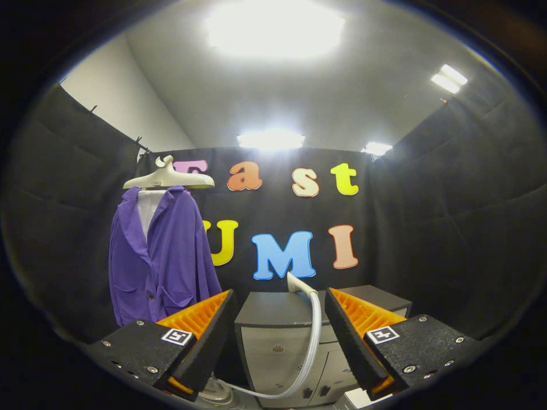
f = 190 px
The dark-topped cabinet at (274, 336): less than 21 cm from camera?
No.
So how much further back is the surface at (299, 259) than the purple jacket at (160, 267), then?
55.9 cm.
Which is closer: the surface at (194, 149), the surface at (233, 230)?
The surface at (233, 230).
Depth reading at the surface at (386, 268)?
81.0 cm.
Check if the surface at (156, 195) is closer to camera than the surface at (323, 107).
Yes.
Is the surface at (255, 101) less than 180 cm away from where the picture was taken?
No.
